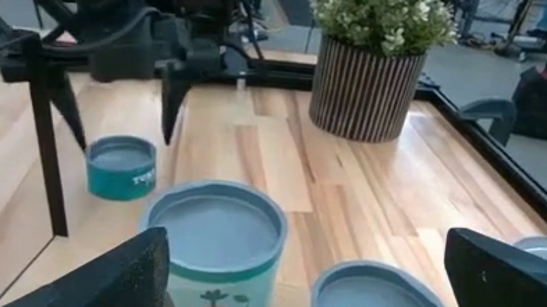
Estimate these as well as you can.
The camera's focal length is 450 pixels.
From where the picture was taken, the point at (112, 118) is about 539 mm away.
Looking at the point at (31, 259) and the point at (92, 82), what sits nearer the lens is the point at (31, 259).
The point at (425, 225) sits 437 mm from the camera.
